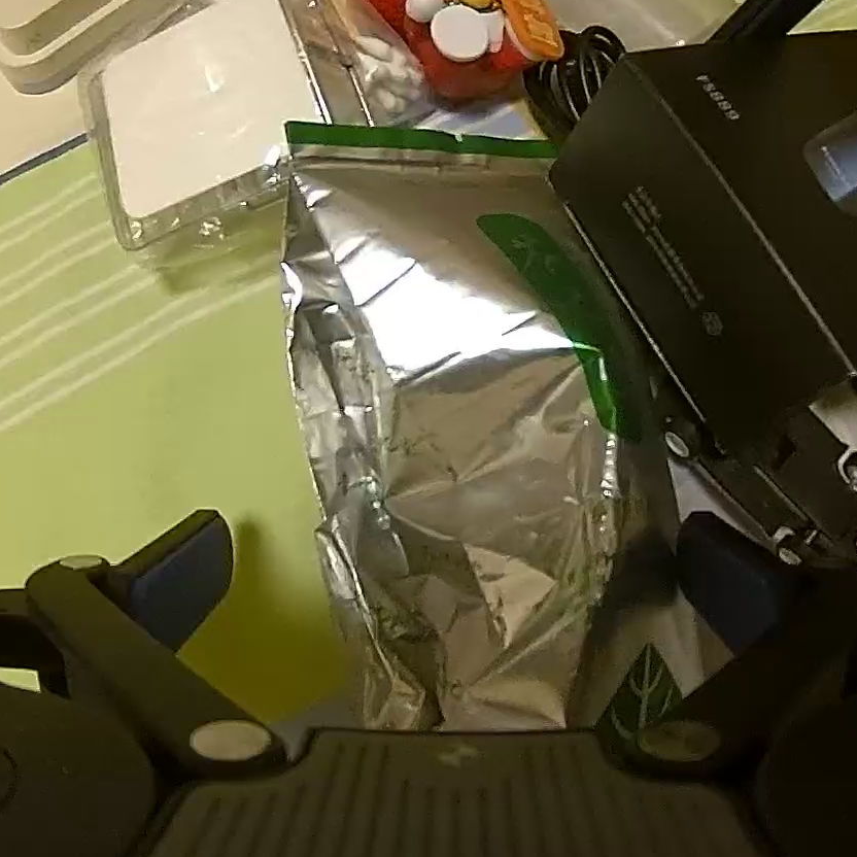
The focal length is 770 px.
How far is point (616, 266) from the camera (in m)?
0.16
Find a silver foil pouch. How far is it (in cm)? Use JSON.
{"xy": [485, 452], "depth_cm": 14.5}
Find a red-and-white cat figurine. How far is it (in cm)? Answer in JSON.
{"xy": [474, 24], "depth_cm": 19.3}
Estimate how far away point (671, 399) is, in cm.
16.7
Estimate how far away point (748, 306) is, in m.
0.14
